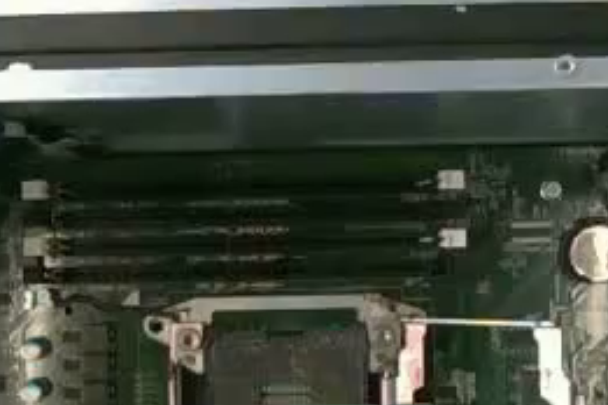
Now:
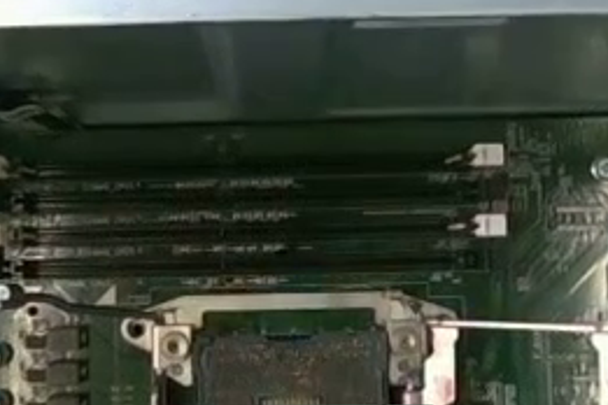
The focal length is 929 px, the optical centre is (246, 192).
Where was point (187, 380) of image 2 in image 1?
[199, 369]
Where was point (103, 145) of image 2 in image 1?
[128, 170]
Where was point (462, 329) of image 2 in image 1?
[430, 325]
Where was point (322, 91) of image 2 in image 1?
[312, 128]
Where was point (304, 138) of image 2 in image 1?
[297, 164]
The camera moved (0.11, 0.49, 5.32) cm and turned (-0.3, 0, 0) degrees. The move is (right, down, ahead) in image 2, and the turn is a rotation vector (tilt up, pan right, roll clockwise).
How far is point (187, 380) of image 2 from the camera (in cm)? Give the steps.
Match in image 1: (199, 369)
Lens distortion: small
Without the rotation = (199, 369) rotated by (0.3, 0, 0) degrees = (199, 364)
Parallax in y = 364 - 380 = -16 px
Pixels from centre = 364 - 192 = 172 px
Depth = (focal length × move down - pixels from centre × move ahead) / parallax = (929 × 0.49 - 172 × 5.32) / (-16) = (455.21 - 915.04) / (-16) = -459.83 / (-16) = 28.7 cm
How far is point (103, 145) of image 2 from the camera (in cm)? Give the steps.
Match in image 1: (128, 170)
Lens distortion: small
Without the rotation = (128, 170) rotated by (0.3, 0, 0) degrees = (128, 165)
Parallax in x = 128 - 103 = 25 px
Pixels from centre = 128 - 246 = -118 px
Depth = (focal length × move right - pixels from centre × move ahead) / parallax = (929 × 0.11 - (-118) × 5.32) / 25 = (102.19 - (-627.76)) / 25 = 729.95 / 25 = 29.2 cm
